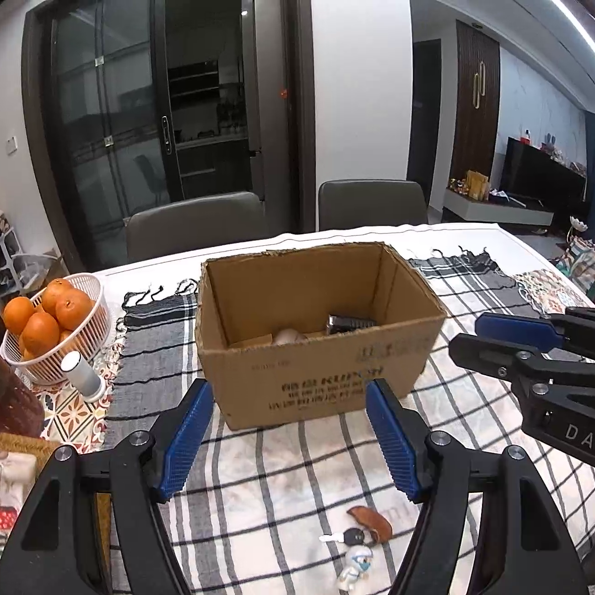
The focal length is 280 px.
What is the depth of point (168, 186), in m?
1.331
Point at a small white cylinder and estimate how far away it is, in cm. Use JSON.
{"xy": [77, 368], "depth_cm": 30.3}
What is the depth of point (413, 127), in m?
2.561
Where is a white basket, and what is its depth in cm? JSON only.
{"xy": [90, 335], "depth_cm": 38.1}
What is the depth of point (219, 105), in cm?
268.4
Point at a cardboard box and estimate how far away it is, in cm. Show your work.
Position in the image: (252, 296)
Opposite edges: (309, 248), (333, 414)
Apparent size = √((333 − 309)² + (414 − 248)²) = 168 px
Actual size ≈ 19.9 cm
Depth = focal length × actual size / apparent size = 280 × 19.9 / 168 = 33.2 cm
